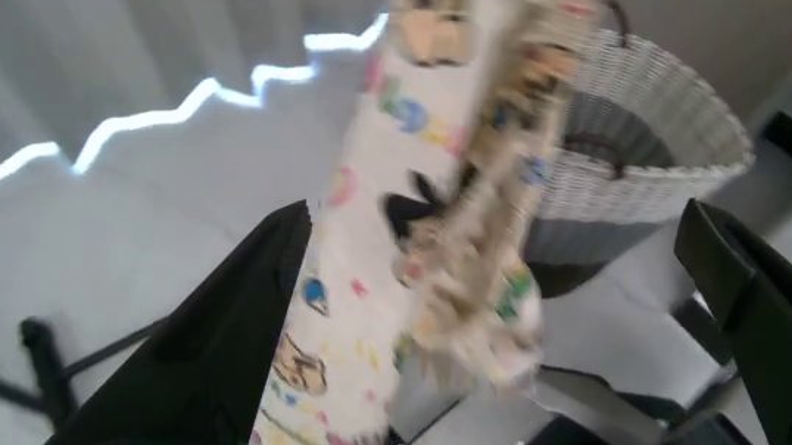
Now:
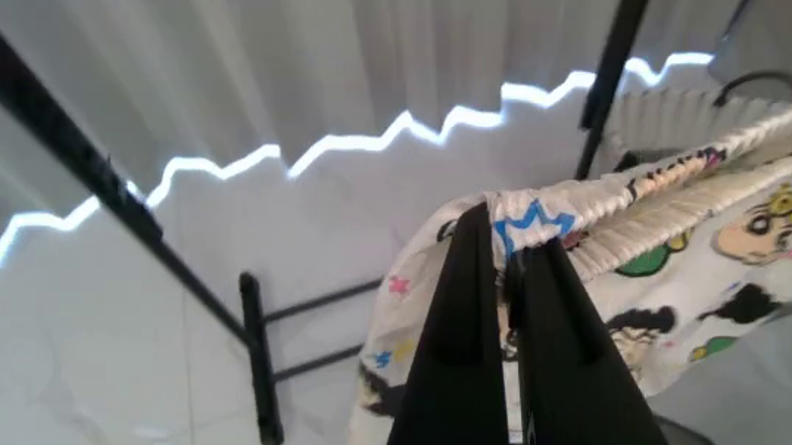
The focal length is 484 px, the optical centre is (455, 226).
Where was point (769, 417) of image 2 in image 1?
[642, 339]
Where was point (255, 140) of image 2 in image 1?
[15, 143]
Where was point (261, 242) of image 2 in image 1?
[47, 276]
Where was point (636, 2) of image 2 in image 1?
out of view
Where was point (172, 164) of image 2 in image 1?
out of view
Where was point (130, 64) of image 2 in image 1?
out of view
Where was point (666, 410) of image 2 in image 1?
[551, 357]
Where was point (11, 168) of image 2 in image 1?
out of view
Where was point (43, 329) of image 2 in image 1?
out of view
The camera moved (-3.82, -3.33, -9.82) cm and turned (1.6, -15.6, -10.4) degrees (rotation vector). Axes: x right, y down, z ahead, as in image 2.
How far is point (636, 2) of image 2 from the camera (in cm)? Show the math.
In image 1: out of view, so can't triangulate
Estimated depth ≈ 63.6 cm
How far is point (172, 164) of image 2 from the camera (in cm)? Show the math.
In image 1: out of view, so can't triangulate
Estimated depth ≈ 122.8 cm
